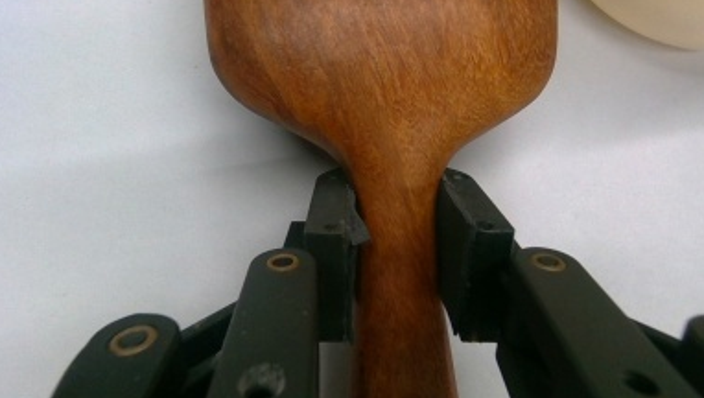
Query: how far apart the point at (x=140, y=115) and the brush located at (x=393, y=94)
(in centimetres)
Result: Estimated: 7.8 centimetres.
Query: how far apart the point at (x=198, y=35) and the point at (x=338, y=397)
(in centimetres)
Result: Estimated: 10.9 centimetres.
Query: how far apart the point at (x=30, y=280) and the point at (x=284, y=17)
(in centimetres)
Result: Estimated: 9.5 centimetres.
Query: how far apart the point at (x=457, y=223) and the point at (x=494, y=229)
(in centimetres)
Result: Estimated: 0.7 centimetres.
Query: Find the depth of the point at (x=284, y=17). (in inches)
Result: 3.1 inches or so.
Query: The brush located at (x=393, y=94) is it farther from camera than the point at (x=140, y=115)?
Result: No
